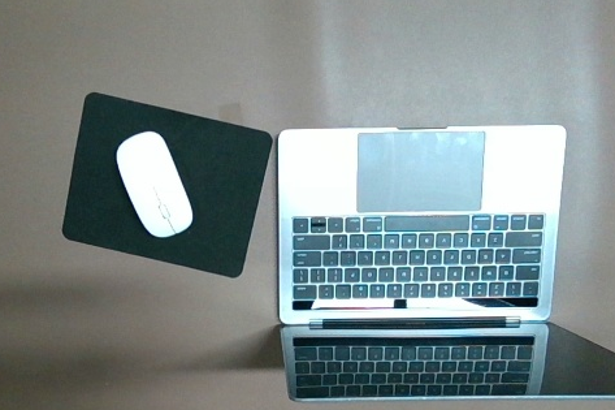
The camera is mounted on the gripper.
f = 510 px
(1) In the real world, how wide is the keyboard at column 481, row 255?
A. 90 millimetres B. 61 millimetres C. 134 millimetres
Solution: A
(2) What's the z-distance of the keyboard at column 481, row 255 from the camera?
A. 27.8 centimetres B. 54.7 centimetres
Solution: B
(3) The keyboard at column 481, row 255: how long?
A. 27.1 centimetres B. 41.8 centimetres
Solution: A
